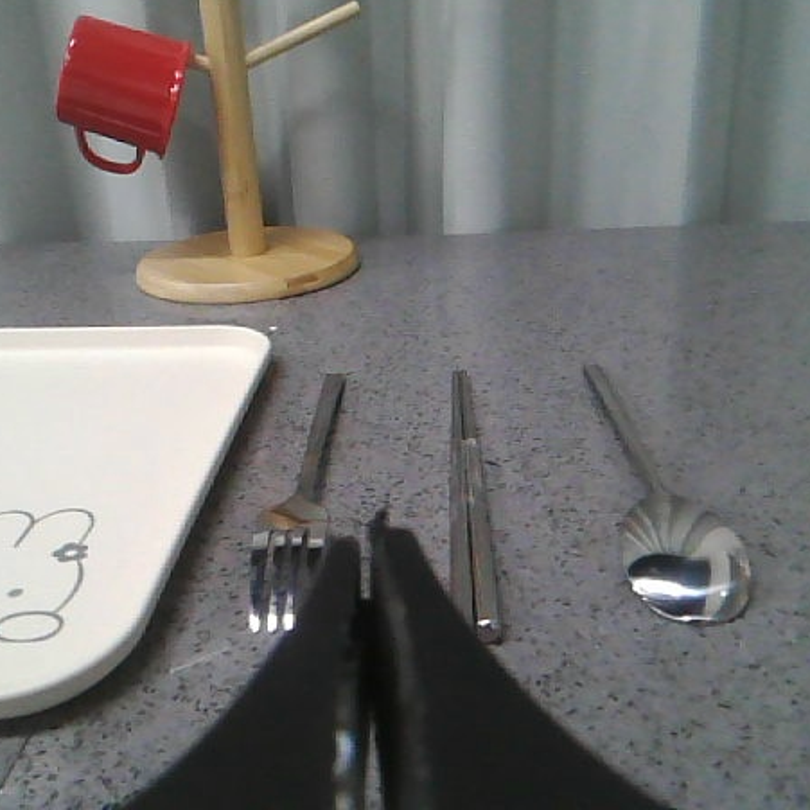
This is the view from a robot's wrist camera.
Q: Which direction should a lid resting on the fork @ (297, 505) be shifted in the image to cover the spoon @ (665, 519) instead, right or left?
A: right
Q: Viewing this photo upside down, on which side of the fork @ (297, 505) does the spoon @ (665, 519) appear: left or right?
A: left
